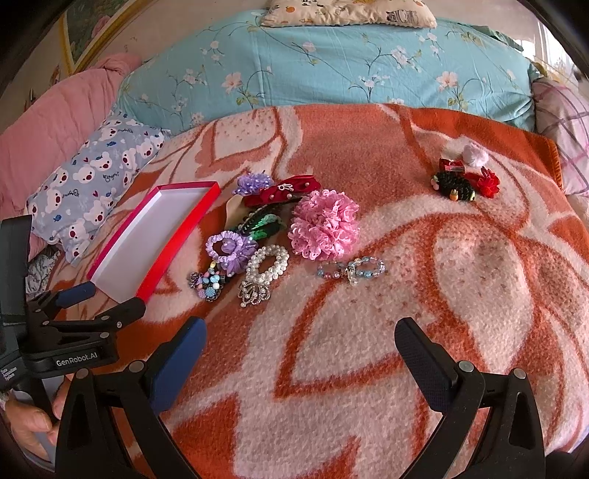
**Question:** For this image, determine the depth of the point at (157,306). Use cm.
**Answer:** about 28.1 centimeters

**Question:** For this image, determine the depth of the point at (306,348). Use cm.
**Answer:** about 18.8 centimeters

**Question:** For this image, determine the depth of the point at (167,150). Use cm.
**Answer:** about 61.1 centimeters

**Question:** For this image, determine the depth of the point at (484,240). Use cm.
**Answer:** about 21.8 centimeters

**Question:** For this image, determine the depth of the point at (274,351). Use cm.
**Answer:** about 19.2 centimeters

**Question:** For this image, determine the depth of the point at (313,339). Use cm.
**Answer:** about 19.2 centimeters

